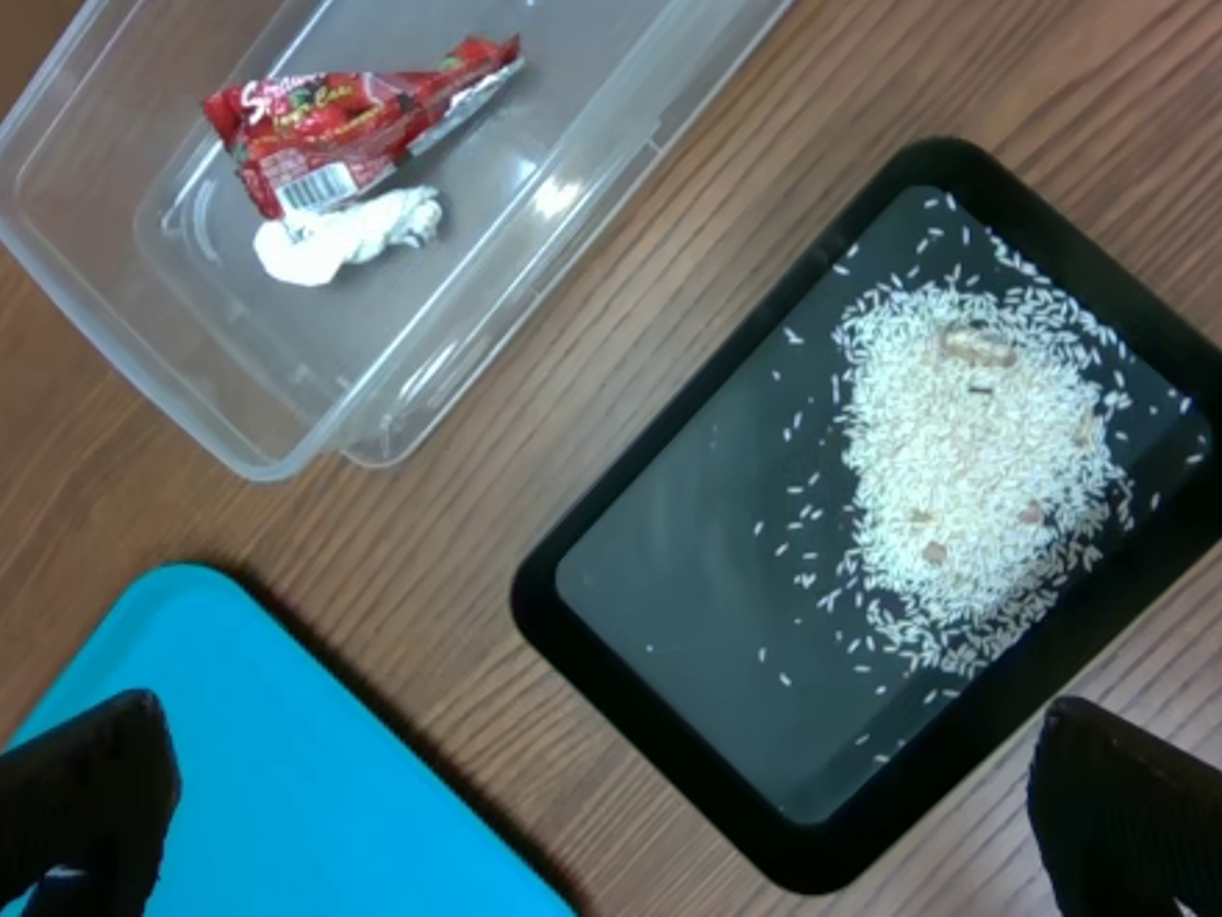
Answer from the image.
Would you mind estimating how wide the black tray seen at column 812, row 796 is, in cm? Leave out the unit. 20.1
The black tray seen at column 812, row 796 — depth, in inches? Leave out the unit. 16.0
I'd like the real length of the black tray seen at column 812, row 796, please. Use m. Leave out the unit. 0.292
